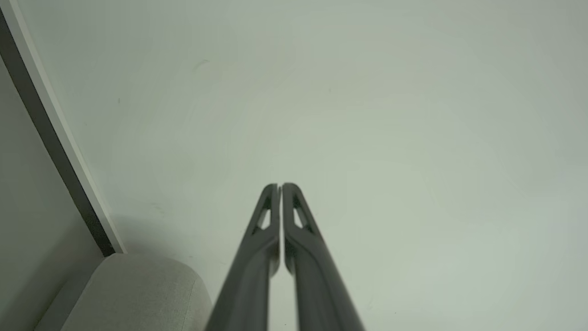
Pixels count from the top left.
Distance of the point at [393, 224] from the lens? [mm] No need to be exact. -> 764 millimeters
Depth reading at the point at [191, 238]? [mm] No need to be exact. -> 761 millimeters
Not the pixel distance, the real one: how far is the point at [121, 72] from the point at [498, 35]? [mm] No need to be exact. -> 686 millimeters
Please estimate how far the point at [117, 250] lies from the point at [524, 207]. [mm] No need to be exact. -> 1105 millimeters
